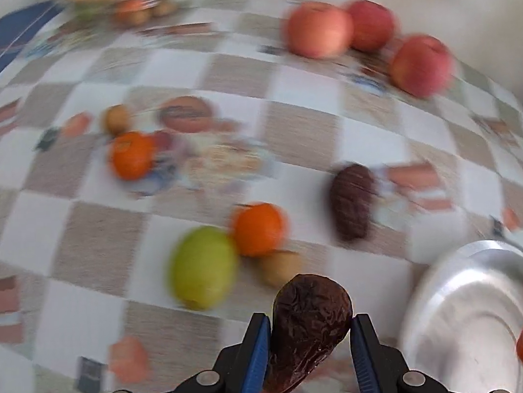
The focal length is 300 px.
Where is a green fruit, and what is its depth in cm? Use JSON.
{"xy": [202, 267], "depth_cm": 15.6}
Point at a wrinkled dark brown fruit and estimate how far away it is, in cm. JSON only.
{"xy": [314, 309], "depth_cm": 11.9}
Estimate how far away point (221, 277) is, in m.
0.162
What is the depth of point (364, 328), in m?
0.106
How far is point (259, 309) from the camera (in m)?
0.192
